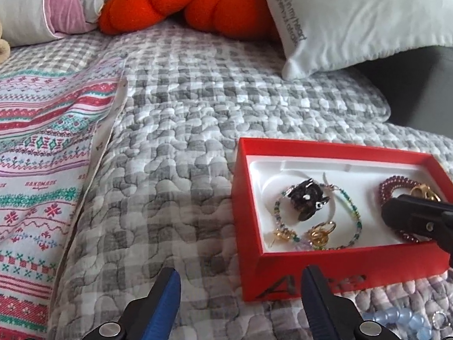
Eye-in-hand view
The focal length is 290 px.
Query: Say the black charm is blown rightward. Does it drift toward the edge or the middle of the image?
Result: the edge
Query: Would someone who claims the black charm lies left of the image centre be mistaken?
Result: yes
